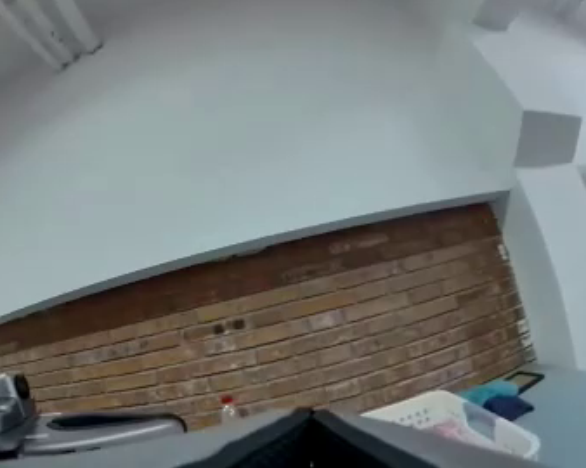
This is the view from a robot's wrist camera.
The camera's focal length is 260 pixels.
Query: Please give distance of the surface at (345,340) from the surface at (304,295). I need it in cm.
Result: ~20.4 centimetres
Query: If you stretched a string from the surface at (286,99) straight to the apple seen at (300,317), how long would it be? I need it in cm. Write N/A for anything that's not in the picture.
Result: N/A
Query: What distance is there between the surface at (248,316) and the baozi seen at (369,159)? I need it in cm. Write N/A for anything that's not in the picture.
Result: N/A
